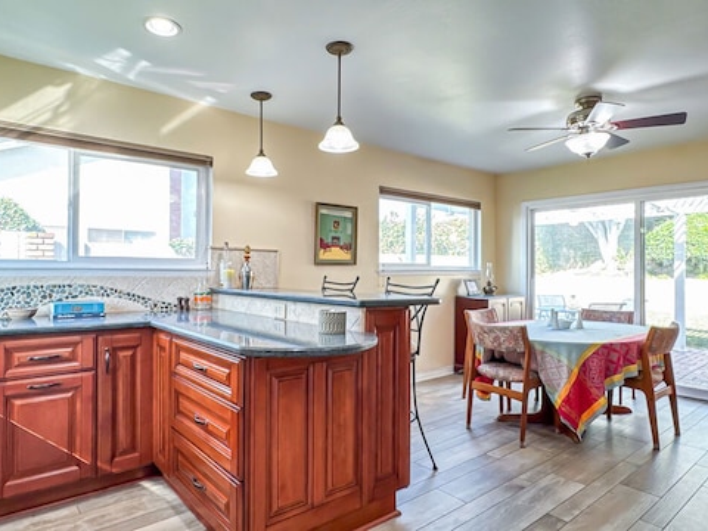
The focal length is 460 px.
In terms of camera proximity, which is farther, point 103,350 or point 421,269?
point 421,269

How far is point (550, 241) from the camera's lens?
217 inches

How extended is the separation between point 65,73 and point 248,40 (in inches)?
50.3

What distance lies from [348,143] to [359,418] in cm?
139

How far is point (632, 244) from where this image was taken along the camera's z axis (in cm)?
484

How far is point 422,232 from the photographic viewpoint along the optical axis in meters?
5.10

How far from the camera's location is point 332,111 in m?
3.49

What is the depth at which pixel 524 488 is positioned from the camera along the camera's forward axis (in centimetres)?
253

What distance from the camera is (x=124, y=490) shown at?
243cm

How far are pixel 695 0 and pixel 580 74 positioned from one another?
0.77 metres

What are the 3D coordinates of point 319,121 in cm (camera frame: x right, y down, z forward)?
(-29, -118, 374)

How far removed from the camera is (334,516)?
79.6 inches

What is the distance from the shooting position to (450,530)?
2123 mm

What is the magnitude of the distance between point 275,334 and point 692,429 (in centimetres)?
336

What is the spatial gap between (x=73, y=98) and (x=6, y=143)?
472 mm

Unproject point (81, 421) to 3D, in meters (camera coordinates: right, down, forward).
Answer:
(-1.42, 0.81, 2.33)

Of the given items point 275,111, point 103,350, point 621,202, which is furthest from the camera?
point 621,202

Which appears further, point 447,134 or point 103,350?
point 447,134

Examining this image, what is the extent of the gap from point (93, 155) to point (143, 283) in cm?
90

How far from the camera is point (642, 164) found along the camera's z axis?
4.69 meters

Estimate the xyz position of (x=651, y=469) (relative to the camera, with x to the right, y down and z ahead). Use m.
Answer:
(1.76, 1.21, 2.81)

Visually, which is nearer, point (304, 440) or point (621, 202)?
point (304, 440)

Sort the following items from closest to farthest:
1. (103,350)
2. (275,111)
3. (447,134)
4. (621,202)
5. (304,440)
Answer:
(304,440) < (103,350) < (275,111) < (447,134) < (621,202)
